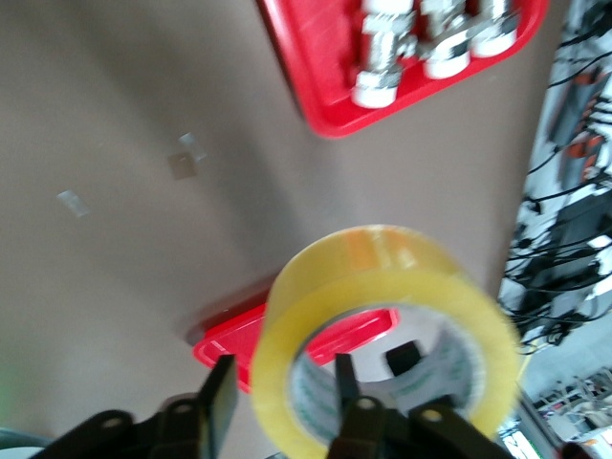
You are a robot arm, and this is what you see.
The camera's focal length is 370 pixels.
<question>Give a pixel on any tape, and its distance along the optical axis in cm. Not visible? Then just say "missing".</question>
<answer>(382, 259), 15.5 cm</answer>
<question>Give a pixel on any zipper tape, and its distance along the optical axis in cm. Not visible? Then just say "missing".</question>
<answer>missing</answer>
